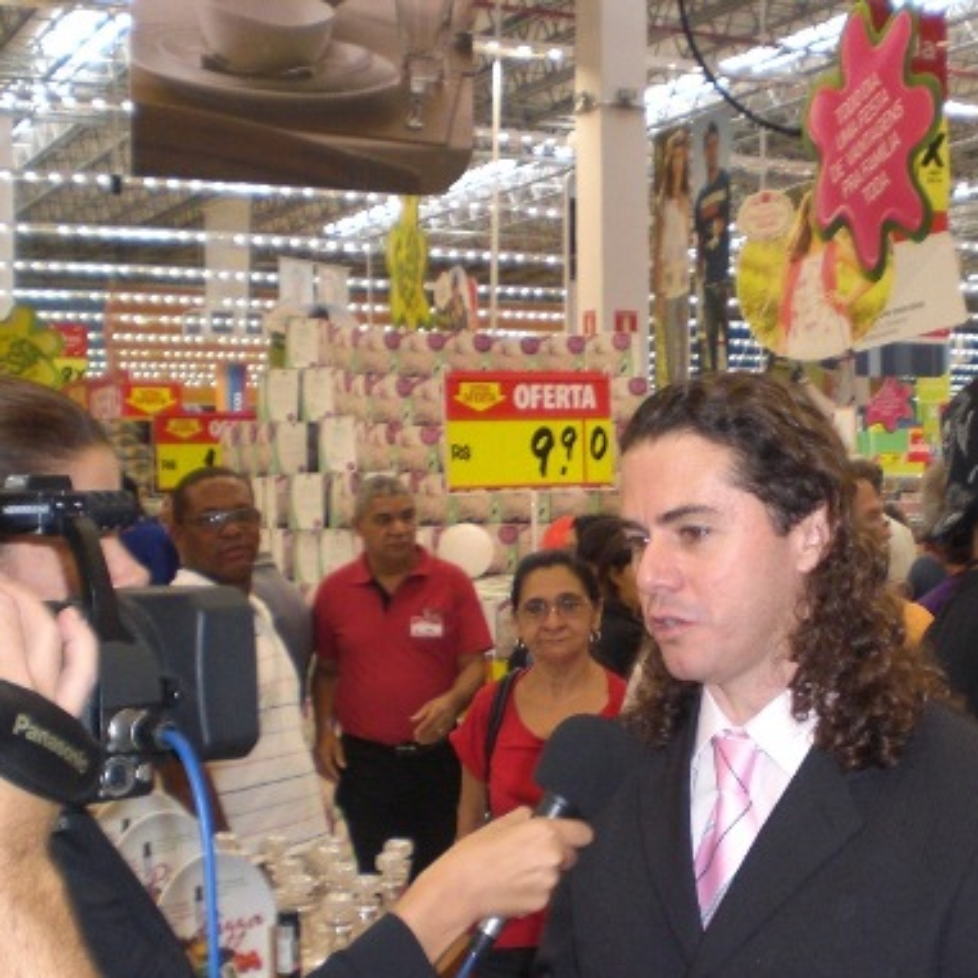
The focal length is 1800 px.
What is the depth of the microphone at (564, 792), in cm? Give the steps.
Edges: (627, 725), (477, 940)
True size parallel to the image plane ≈ 18.9 cm
Size in the image = sqrt((627 - 477)^2 + (940 - 725)^2) = 262 px
Distance = focal length * true size / size in the image = 1800 * 18.9 / 262 = 129.8 cm
